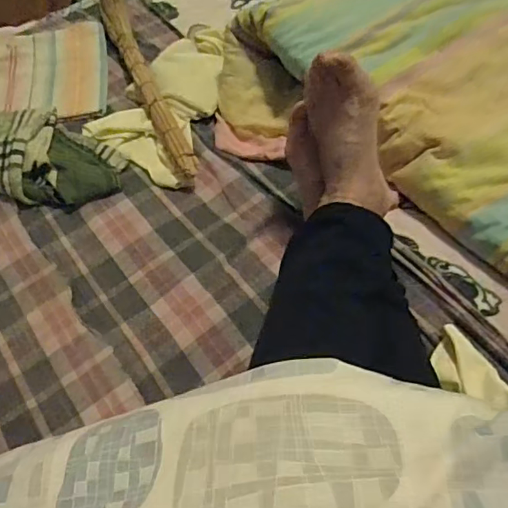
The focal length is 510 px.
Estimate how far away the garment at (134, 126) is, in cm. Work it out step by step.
Opposite edges: (213, 53), (136, 165)
Physical size ≈ 22.9 cm
Apparent size = √((213 − 136)² + (165 − 53)²) = 136 px
Depth = focal length × physical size ÷ apparent size = 510 × 22.9 ÷ 136 = 85.9 cm
